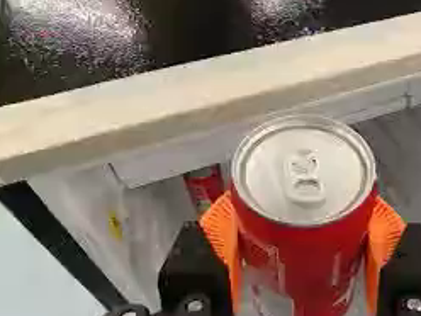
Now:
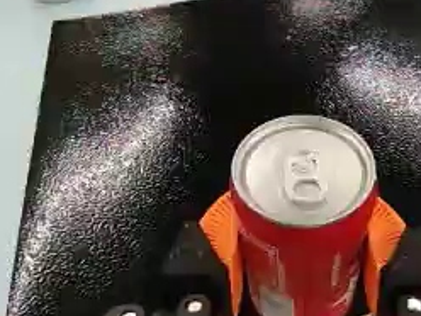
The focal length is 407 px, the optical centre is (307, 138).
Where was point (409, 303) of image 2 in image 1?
on the gripper
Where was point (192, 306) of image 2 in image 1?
on the gripper
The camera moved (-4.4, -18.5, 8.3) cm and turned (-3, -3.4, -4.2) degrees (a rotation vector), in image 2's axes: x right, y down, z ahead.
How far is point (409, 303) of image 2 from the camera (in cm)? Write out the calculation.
Match in image 1: it moves with the camera, so can't triangulate
Depth ≈ 12.8 cm
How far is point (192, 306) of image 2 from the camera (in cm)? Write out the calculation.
Match in image 1: it moves with the camera, so can't triangulate
Depth ≈ 12.3 cm
